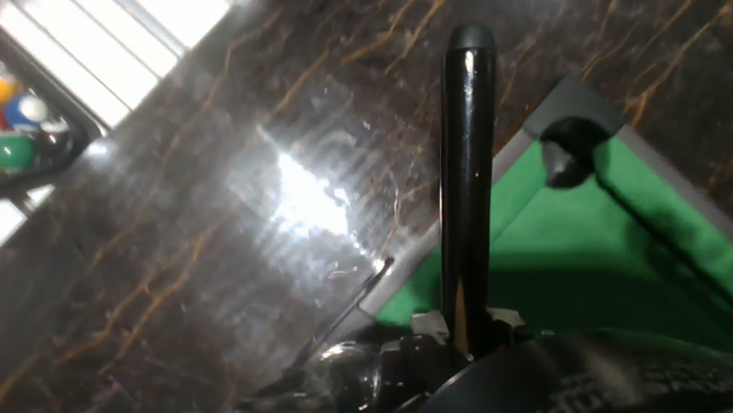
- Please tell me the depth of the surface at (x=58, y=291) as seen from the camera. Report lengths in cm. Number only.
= 31.7
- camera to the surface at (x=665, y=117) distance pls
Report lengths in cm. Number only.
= 33.6
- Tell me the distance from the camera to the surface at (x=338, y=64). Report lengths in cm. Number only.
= 33.3
